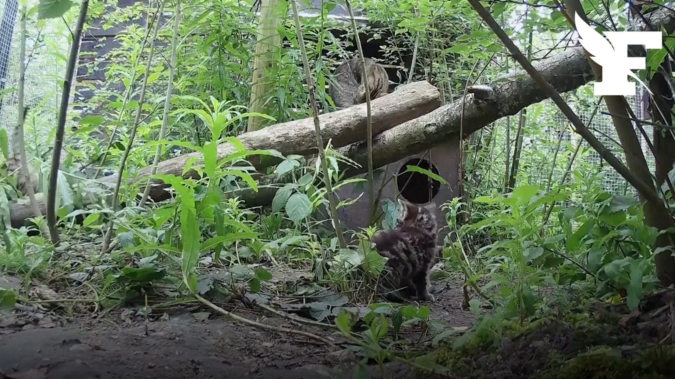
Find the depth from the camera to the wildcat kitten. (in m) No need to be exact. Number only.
1.6

